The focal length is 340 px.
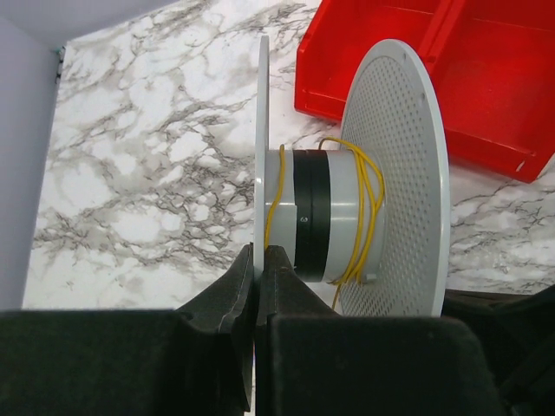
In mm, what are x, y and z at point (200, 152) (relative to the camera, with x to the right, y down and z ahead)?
(-104, -78, 447)

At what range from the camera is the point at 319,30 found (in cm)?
34.4

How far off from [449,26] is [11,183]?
2.076 ft

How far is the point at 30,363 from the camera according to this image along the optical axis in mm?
31

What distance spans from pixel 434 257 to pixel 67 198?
541 mm

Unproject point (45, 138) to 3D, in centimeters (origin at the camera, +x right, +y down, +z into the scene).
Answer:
(-41.3, -13.0, 59.2)

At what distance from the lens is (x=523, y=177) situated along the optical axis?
292mm

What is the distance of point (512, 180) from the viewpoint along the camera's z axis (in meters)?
0.32

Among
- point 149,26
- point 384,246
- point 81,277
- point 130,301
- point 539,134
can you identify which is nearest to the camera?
point 384,246

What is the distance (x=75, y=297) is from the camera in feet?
1.50

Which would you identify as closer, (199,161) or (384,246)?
(384,246)

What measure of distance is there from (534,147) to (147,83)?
492 mm

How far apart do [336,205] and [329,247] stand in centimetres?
2.2

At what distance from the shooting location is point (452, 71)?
1.181 feet

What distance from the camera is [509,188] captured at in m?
0.32

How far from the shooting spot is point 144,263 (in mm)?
435

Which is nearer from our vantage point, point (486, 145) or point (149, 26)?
point (486, 145)

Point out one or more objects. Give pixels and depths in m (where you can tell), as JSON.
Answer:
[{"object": "table", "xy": [147, 173], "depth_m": 0.468}, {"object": "reel", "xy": [326, 217], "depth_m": 0.171}, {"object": "red bin", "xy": [486, 78], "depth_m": 0.347}, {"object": "holed plate", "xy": [398, 173], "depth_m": 0.150}, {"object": "cables", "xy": [375, 199]}]
